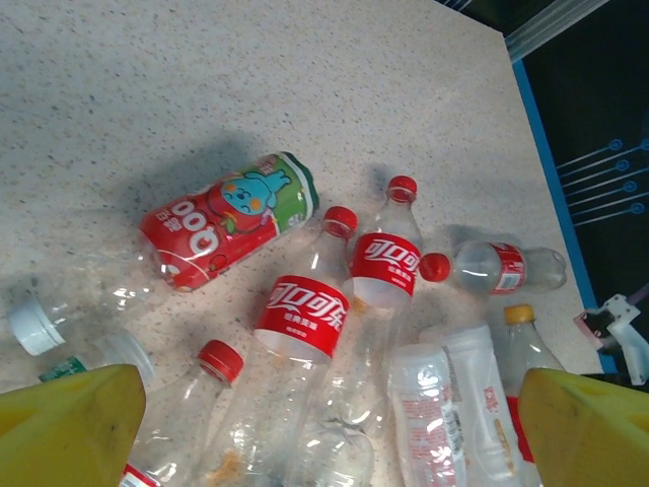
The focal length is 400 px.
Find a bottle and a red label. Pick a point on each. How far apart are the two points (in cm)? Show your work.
Bottle: pixel (250, 448), depth ≈ 29.0 cm
Red label: pixel (305, 309), depth ≈ 27.7 cm
Difference in the image plane ≈ 11.3 cm
Depth difference = 29.0 − 27.7 = 1.3 cm
Straight-line distance = √(difference in the image plane² + depth difference²) = √(11.3² + 1.3²) = 11.4 cm
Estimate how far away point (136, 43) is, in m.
0.323
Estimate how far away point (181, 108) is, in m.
0.330
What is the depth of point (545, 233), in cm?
61.6
